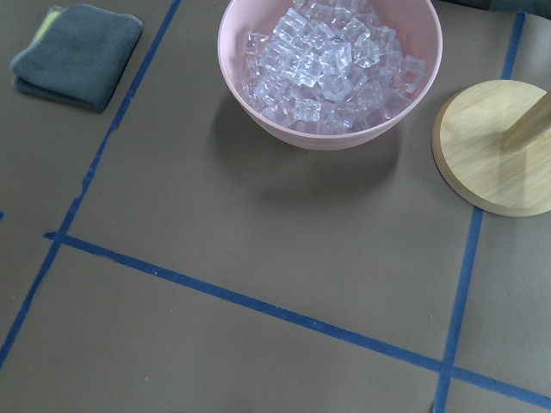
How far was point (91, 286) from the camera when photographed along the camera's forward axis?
1.294 feet

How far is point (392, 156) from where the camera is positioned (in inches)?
16.46

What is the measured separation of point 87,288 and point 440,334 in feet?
1.117

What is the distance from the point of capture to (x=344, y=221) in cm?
40.0

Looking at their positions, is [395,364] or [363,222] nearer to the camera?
[395,364]

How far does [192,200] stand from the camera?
1.362 ft

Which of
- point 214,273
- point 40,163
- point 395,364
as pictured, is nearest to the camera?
point 395,364

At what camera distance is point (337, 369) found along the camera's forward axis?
360 mm

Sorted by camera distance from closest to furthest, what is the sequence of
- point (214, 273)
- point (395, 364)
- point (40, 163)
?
point (395, 364) → point (214, 273) → point (40, 163)

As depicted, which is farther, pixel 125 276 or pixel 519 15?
pixel 519 15

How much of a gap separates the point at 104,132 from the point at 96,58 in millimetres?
90

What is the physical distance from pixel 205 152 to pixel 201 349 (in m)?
0.201

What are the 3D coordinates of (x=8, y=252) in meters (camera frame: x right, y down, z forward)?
(-0.277, 0.049, 0.409)

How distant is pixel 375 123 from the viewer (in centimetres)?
36.5

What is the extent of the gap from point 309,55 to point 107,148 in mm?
240

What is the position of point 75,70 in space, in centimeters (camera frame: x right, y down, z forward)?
(-22.9, -15.4, 45.2)

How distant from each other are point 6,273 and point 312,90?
14.05 inches

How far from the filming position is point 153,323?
1.249 ft

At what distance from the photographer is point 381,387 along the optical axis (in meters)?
0.354

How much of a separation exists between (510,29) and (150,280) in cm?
48.3

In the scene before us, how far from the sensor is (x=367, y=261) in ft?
1.270

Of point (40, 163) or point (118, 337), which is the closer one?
point (118, 337)

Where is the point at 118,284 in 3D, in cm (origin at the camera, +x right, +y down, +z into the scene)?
(-15.6, 7.8, 39.3)
